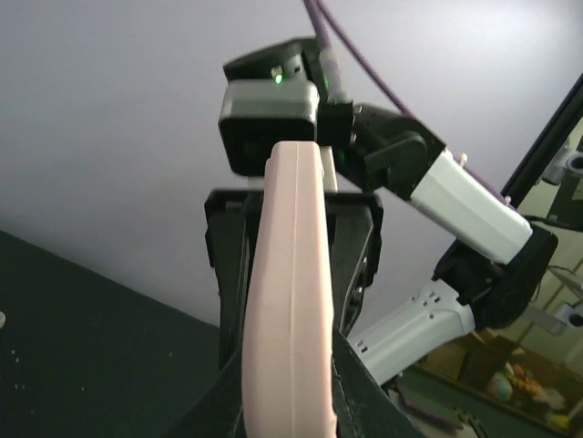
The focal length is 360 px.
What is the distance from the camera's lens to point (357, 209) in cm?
19.7

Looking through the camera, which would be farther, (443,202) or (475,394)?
(475,394)

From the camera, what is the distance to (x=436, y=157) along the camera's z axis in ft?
0.957

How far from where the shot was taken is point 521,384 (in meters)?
2.987

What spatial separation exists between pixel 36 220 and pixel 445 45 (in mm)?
805

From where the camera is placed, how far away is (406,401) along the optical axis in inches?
29.68

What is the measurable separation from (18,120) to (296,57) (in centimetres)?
62.9

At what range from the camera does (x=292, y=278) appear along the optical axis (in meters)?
0.072

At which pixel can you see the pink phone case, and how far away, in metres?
(287,311), 0.067 metres

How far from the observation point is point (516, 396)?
3.018m

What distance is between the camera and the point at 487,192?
343mm

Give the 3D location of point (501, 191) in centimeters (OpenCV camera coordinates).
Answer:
(39.3, -5.7, 66.8)

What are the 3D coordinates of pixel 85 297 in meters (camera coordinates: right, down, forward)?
(-0.336, 0.124, 0.575)

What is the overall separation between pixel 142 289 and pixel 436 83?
677mm

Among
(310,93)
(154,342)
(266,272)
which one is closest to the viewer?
(266,272)

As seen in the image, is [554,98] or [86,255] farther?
[86,255]

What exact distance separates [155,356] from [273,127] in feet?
1.623

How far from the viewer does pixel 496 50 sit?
0.598 m
